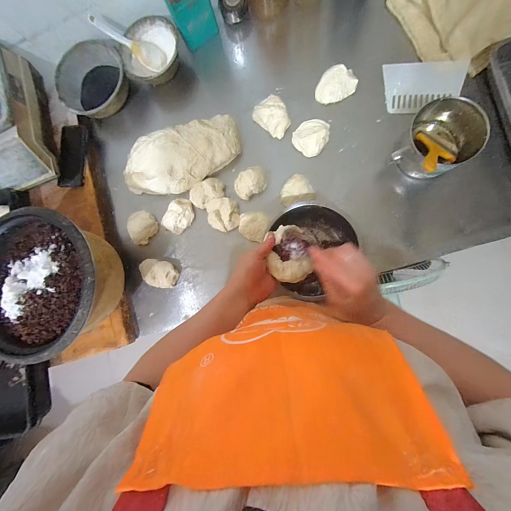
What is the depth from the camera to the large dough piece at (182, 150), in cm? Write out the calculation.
Edge pixels: (123, 174), (241, 142)
Actual size parallel to the image plane ≈ 30.6 cm
Apparent size = √((241 - 123)² + (174 - 142)²) = 122 px
Focal length ≈ 220 px
Depth = focal length × actual size / apparent size = 220 × 30.6 / 122 = 55.2 cm
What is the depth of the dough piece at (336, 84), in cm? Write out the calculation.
Edge pixels: (315, 99), (353, 73)
Actual size parallel to the image plane ≈ 10.8 cm
Apparent size = √((353 - 315)² + (99 - 73)²) = 46 px
Depth = focal length × actual size / apparent size = 220 × 10.8 / 46 = 51.7 cm
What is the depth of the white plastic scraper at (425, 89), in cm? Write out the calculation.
Edge pixels: (383, 80), (466, 75)
Actual size parallel to the image plane ≈ 18.7 cm
Apparent size = √((466 - 383)² + (80 - 75)²) = 83 px
Depth = focal length × actual size / apparent size = 220 × 18.7 / 83 = 49.6 cm
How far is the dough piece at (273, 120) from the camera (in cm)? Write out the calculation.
Edge pixels: (255, 105), (285, 132)
Actual size parallel to the image plane ≈ 9.9 cm
Apparent size = √((285 - 255)² + (132 - 105)²) = 40 px
Depth = focal length × actual size / apparent size = 220 × 9.9 / 40 = 54.5 cm
